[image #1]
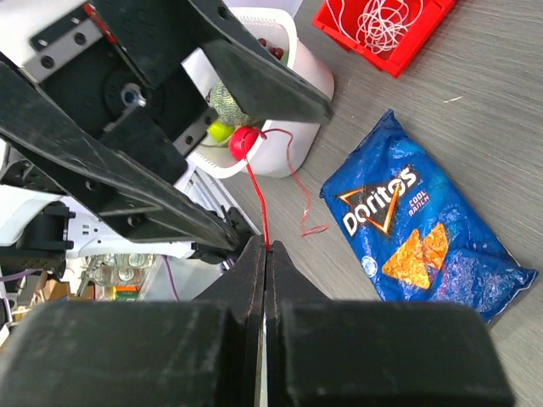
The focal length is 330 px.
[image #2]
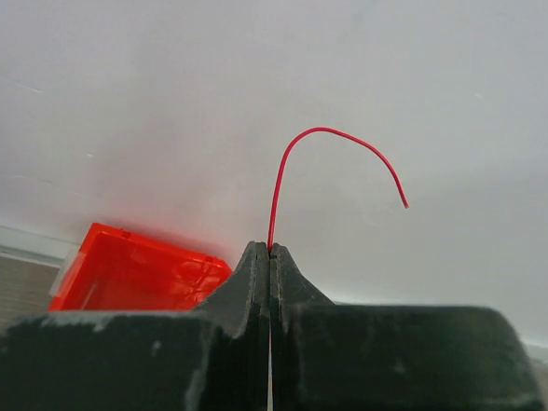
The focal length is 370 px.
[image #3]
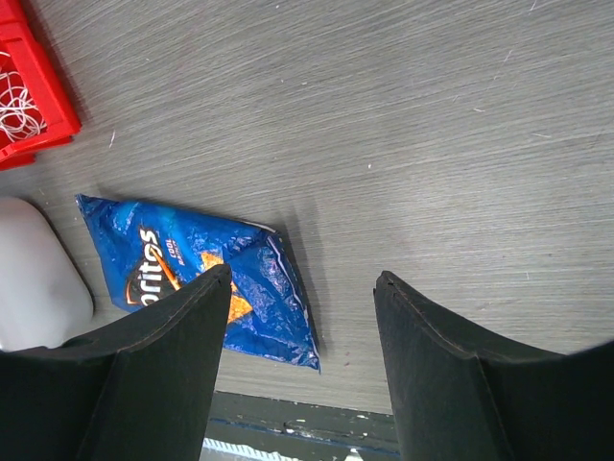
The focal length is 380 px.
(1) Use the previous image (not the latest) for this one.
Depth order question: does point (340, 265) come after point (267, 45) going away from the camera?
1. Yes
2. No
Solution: 1.
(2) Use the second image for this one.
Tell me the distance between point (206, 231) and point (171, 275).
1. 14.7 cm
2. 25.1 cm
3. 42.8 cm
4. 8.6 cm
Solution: 4.
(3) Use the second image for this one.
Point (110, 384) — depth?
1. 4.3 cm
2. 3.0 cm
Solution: 2.
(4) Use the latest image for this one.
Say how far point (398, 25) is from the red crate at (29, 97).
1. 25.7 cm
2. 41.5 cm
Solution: 2.
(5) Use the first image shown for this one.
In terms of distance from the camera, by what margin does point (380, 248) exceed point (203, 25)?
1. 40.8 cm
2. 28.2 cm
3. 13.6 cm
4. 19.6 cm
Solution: 2.
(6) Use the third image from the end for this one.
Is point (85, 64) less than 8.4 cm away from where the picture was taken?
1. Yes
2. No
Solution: 2.
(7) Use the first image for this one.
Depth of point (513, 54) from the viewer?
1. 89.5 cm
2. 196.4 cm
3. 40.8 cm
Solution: 3.
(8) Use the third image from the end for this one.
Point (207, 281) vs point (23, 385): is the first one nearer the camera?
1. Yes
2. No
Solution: 2.
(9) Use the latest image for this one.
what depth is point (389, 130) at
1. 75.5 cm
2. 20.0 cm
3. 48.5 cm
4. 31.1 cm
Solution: 4.
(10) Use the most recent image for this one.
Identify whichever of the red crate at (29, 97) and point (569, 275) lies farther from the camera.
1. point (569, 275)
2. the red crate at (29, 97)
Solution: 2.
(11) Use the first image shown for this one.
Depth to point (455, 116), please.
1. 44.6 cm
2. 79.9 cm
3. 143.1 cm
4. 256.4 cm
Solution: 1.
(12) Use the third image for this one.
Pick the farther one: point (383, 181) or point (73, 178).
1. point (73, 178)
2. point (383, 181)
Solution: 1.
